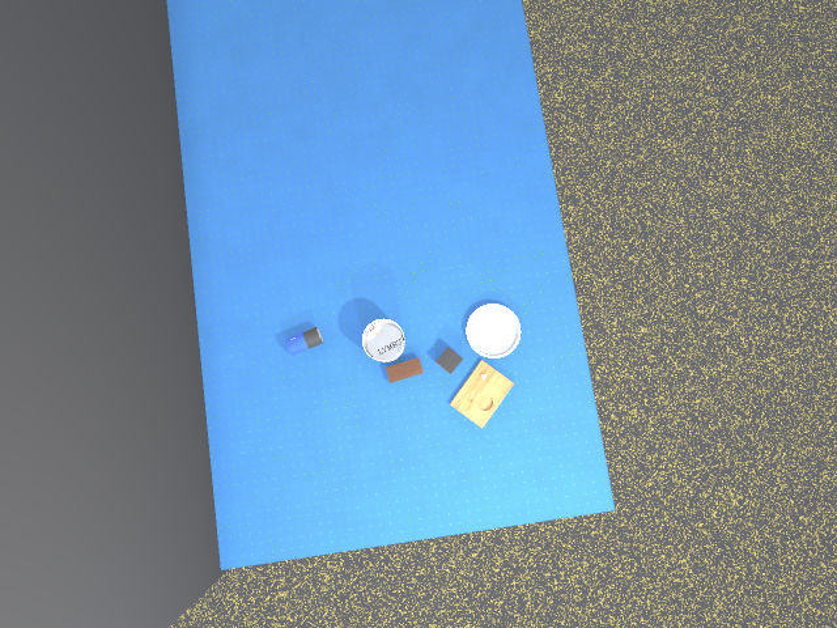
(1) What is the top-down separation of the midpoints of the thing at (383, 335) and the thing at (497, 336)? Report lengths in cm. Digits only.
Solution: 20
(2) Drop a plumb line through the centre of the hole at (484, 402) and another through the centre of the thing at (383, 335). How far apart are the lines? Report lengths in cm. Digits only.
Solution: 21
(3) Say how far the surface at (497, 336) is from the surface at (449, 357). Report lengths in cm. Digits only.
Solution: 11
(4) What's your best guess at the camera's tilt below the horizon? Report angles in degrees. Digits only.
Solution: 83
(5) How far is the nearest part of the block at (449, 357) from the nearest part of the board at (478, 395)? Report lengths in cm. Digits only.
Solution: 3
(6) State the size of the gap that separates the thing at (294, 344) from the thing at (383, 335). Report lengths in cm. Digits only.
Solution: 8
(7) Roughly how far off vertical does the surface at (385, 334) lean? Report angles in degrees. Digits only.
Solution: 90
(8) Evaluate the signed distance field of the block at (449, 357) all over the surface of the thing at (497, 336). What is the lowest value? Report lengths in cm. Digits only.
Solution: 3
